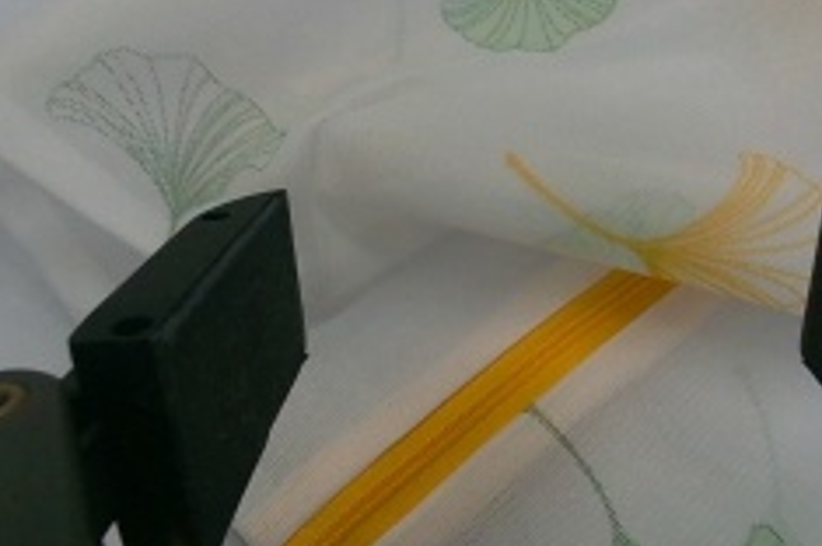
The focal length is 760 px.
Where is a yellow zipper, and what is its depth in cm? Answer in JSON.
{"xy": [383, 495], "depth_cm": 14.1}
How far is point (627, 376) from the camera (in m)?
0.154
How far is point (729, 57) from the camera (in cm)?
19.6
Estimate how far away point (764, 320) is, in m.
0.161
